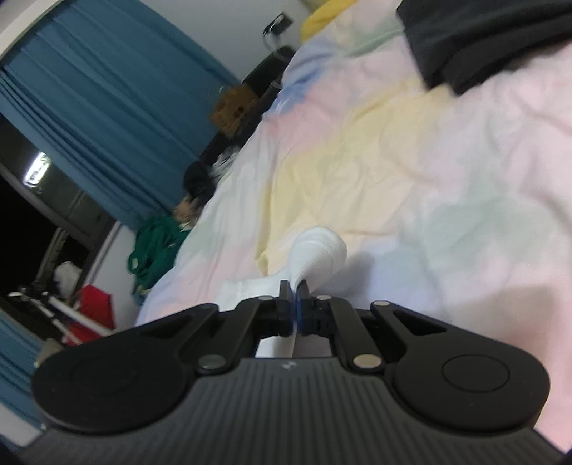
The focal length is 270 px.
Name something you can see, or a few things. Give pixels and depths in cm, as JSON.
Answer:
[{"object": "bedsheet", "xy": [429, 161], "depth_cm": 24.4}, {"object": "dark garment", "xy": [483, 39], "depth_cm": 19.6}, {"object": "green cloth", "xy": [157, 247], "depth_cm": 129.7}]

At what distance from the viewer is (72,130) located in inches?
48.00

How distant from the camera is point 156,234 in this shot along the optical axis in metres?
1.35

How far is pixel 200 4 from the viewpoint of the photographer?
1274 mm

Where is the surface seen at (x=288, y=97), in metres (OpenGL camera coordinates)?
(-0.009, 0.380, -0.733)

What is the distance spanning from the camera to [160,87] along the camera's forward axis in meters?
1.57

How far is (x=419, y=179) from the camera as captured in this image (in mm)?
243

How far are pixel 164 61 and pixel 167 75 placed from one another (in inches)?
5.33

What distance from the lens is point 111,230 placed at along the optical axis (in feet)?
4.93

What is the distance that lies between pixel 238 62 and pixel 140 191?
47.00 inches

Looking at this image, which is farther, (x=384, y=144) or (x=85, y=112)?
(x=85, y=112)

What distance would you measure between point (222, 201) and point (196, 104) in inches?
59.13

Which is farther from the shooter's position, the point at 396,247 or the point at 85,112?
the point at 85,112

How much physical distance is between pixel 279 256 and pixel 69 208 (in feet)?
6.25

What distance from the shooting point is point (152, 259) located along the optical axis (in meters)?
1.27

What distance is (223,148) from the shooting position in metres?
1.79

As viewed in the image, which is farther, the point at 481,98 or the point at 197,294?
the point at 197,294

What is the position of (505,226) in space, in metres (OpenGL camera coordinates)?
(0.156, -0.001, -0.148)
